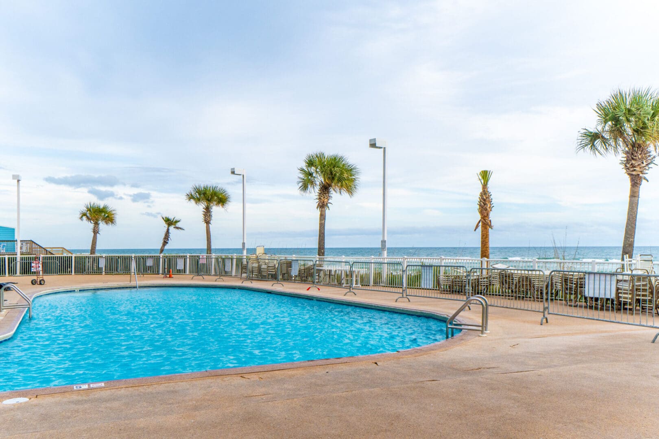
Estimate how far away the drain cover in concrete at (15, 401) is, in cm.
404.7
